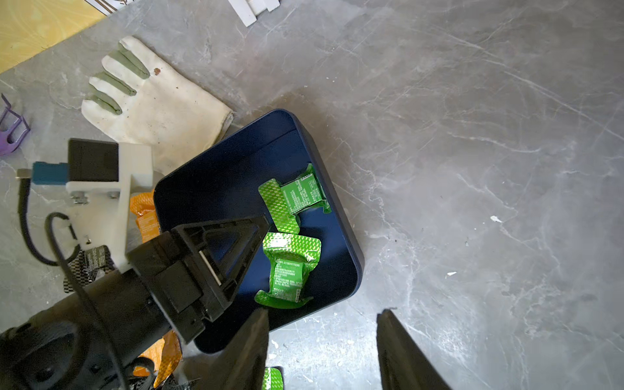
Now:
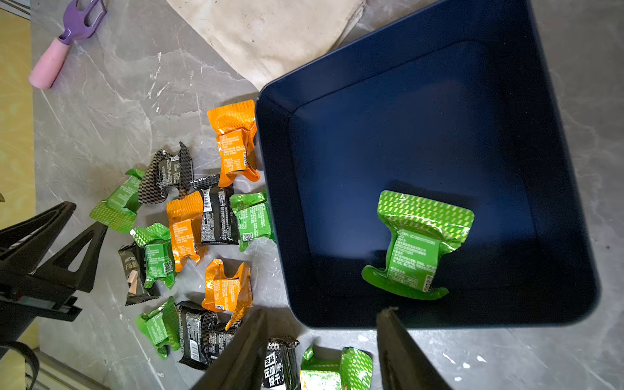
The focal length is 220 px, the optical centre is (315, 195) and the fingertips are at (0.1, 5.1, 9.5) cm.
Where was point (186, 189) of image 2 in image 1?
[112, 269]
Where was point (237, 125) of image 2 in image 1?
[151, 207]
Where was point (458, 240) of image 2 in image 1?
[315, 260]
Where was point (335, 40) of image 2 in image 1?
[217, 137]
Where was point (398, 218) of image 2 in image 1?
[276, 251]
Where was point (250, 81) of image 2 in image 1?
[159, 171]
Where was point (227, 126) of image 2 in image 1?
[145, 209]
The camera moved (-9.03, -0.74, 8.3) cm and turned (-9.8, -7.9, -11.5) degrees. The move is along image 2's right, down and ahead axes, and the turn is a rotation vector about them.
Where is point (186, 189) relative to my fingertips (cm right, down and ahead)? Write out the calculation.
In image 1: (112, 269)
Lens distortion: small
Corrected for the turn = (112, 269) rotated by (9.8, 7.9, 11.5) degrees = (161, 191)
Parallax in x = 161 - 186 = -25 px
Pixels from centre = 161 - 315 = -154 px
Depth = (focal length * move right - pixels from centre * move ahead) / parallax = (220 * (-9.03) - (-154) * 8.3) / (-25) = (-1986.6 - (-1278.2)) / (-25) = -708.4 / (-25) = 28.3 cm
Right of the camera ~ -16.7 cm
Down from the camera ~ -0.7 cm
From the fingertips = (right, down, depth) - fingertips = (-16.7, -0.7, 28.3) - (0.1, 5.1, 9.5) = (-16.8, -5.8, 18.8) cm
Would closing now pinch that exact spot? no
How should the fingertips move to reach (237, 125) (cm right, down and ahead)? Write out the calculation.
In image 1: (151, 207)
Lens distortion: small
Corrected for the turn = (151, 207) rotated by (9.8, 7.9, 11.5) degrees = (196, 142)
Parallax in x = 196 - 237 = -41 px
Pixels from centre = 196 - 315 = -119 px
Depth = (focal length * move right - pixels from centre * move ahead) / parallax = (220 * (-9.03) - (-119) * 8.3) / (-41) = (-1986.6 - (-987.7)) / (-41) = -998.9 / (-41) = 24.4 cm
Right of the camera ~ -8.8 cm
Down from the camera ~ -7.3 cm
From the fingertips = (right, down, depth) - fingertips = (-8.8, -7.3, 24.4) - (0.1, 5.1, 9.5) = (-8.9, -12.4, 14.9) cm
Would closing now pinch that exact spot? no
